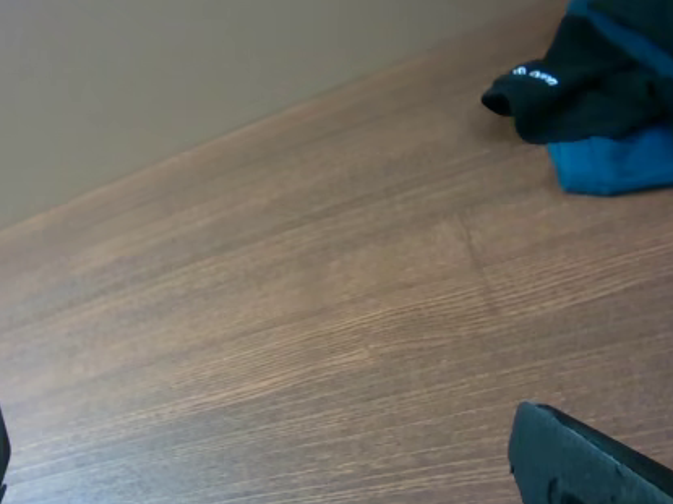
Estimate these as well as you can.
Q: Depth of pixel (513, 485) from the viewer? Give it in cm.
A: 23.4 cm
Q: Pixel (85, 258) from pixel (568, 47), distance? Give it in cm.
A: 46.8 cm
Q: I'd like to know which is nearer the camera: pixel (568, 47) or pixel (662, 287).
A: pixel (662, 287)
Q: Give the depth of pixel (151, 405) relative to the camera. Give it in cm.
A: 33.2 cm
Q: Report the depth value at pixel (393, 331). Give it in cm.
A: 31.4 cm
Q: Find the distance between pixel (85, 258) and the camera. Give it in cm.
A: 50.7 cm
Q: distance from pixel (393, 331) to pixel (662, 287)? Give it in cm.
A: 13.5 cm
